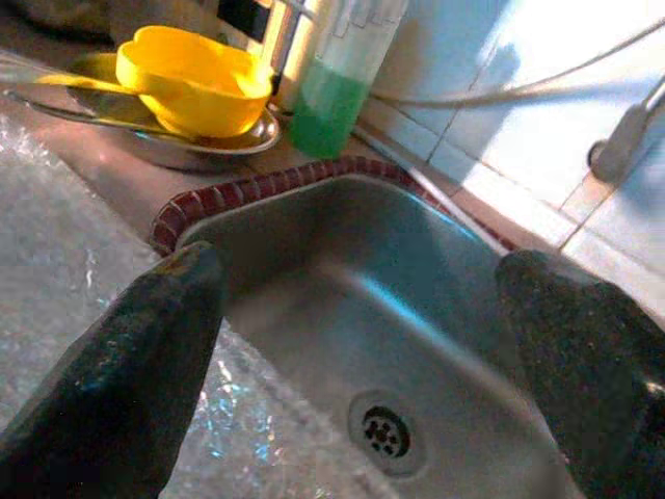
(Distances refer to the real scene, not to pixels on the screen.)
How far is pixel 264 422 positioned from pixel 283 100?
334 millimetres

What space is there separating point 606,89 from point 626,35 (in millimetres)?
48

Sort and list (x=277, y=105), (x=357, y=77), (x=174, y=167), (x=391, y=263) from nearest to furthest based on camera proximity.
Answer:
(x=174, y=167)
(x=357, y=77)
(x=277, y=105)
(x=391, y=263)

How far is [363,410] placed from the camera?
1.358 ft

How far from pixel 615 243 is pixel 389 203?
247 mm

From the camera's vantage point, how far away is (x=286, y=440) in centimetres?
15.6

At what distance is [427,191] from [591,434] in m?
0.411

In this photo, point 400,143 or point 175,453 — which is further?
point 400,143

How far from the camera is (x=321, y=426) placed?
6.49 inches

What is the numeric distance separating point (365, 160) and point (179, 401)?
16.51 inches

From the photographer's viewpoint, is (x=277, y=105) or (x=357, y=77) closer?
(x=357, y=77)

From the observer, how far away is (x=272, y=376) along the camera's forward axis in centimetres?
17.5

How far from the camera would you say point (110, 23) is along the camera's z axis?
0.415 metres

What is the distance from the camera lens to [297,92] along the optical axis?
16.06 inches

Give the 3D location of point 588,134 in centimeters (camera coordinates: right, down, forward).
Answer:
(26.9, -11.5, 43.7)

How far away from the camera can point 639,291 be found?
0.452m

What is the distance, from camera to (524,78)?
453mm

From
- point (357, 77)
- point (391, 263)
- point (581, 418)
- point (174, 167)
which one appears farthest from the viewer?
point (391, 263)

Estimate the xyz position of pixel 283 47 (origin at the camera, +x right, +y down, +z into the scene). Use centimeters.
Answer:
(-4.4, -18.6, 39.8)

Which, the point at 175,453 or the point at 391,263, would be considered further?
the point at 391,263

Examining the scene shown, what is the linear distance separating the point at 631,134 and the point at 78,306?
0.432 m

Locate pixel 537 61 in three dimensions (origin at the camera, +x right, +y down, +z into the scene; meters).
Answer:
(0.219, -0.193, 0.443)

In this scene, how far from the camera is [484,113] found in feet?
1.596
